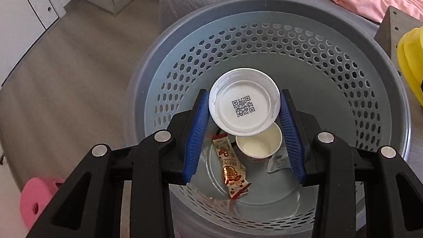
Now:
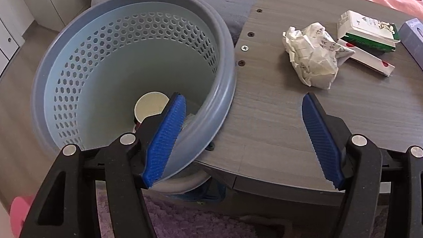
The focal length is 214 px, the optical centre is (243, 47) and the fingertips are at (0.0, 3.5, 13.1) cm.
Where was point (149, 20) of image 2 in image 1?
[281, 33]
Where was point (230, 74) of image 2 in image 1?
[409, 116]
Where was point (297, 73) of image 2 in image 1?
out of view
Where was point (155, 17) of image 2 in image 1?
[289, 32]
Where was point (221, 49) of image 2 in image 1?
[400, 89]
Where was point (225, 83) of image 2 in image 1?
[408, 125]
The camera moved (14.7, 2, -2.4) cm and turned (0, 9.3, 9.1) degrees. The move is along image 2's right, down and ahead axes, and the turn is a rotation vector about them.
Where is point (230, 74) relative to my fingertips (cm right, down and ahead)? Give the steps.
Same point in image 1: (409, 116)
Lens distortion: too large to triangulate
Depth ≈ 19.2 cm
Right of the camera = (x - centre x) × depth / focal length = (230 - 243) × 19.2 / 214 = -1.2 cm
Down from the camera = (y - centre y) × depth / focal length = (74 - 47) × 19.2 / 214 = 2.4 cm
From the fingertips = (right, down, depth) - fingertips = (-1.2, 2.4, 19.2) - (0.0, 3.5, 13.1) = (-1.2, -1.1, 6.1) cm
Between the fingers? no
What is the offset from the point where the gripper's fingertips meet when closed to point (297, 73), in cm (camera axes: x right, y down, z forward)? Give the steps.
Same point in image 1: out of view, so can't triangulate
Depth ≈ 21.1 cm
Right of the camera = (x - centre x) × depth / focal length = (297 - 243) × 21.1 / 214 = 5.3 cm
Down from the camera = (y - centre y) × depth / focal length = (73 - 47) × 21.1 / 214 = 2.6 cm
From the fingertips = (right, down, depth) - fingertips = (5.3, 2.6, 21.1) - (0.0, 3.5, 13.1) = (5.3, -0.9, 8.0) cm
Between the fingers? no
